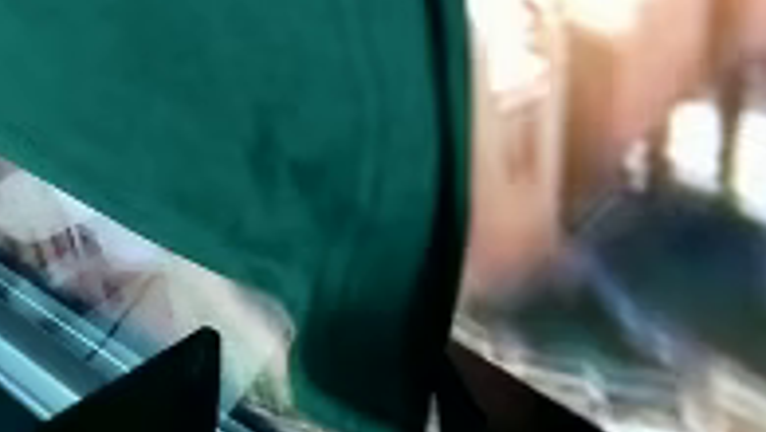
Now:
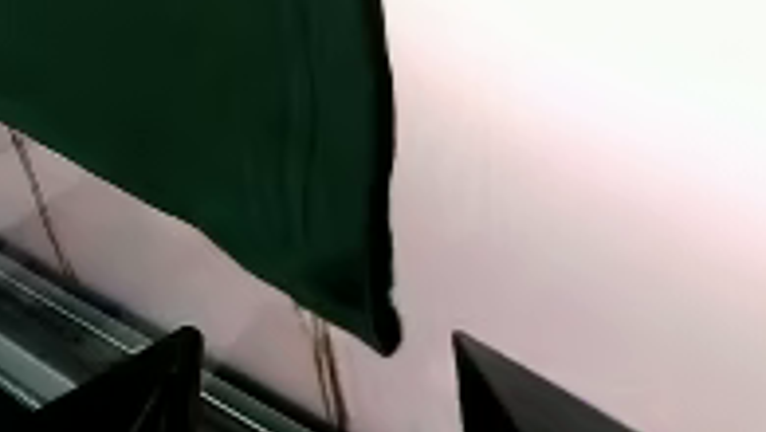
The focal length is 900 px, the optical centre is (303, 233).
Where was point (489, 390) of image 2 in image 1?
on the gripper
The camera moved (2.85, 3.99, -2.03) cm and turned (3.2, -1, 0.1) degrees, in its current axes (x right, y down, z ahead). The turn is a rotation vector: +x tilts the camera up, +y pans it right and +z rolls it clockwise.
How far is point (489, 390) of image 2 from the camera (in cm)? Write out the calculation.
In image 1: it moves with the camera, so can't triangulate
Depth by eye ≈ 14.1 cm
